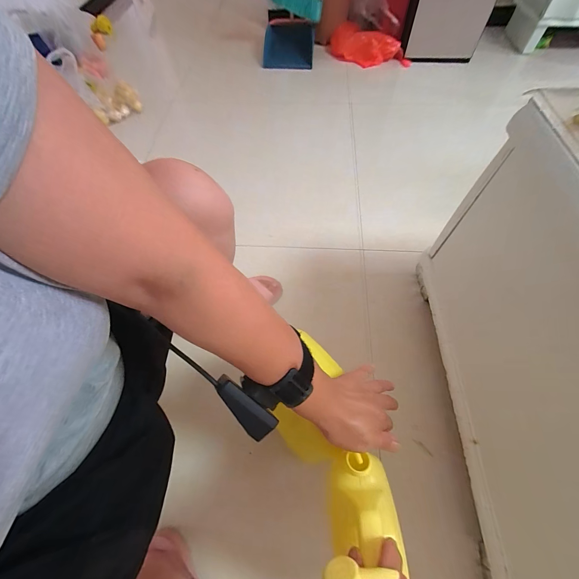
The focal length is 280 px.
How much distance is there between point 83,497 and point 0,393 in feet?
0.761

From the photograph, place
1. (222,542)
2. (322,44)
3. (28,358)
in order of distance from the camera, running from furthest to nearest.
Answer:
1. (322,44)
2. (222,542)
3. (28,358)

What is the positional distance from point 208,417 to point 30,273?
0.526 metres

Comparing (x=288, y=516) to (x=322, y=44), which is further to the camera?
(x=322, y=44)

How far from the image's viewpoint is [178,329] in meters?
0.214

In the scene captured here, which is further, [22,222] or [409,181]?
[409,181]

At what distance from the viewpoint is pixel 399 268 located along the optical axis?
30.58 inches

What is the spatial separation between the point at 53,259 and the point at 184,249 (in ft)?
0.218

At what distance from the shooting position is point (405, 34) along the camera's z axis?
1.215 m

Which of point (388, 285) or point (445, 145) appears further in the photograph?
point (445, 145)

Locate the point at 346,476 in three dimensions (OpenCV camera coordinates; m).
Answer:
(0.065, 0.215, 0.316)

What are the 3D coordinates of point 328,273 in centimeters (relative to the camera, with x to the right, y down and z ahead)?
(11.0, -4.5, 77.6)

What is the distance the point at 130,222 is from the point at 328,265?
2.192 ft

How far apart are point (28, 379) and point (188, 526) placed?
0.543 meters

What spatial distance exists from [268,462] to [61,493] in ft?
1.247

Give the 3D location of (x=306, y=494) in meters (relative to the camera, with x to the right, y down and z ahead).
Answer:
(0.034, 0.405, 0.544)

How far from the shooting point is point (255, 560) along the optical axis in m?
0.494

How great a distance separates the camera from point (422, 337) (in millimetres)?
676

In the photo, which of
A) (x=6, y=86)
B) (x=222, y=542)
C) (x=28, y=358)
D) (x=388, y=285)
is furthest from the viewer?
(x=388, y=285)

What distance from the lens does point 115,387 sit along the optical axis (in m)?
0.329

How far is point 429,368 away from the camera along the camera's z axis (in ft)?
2.093

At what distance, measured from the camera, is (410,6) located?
44.74 inches

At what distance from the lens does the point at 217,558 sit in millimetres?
496
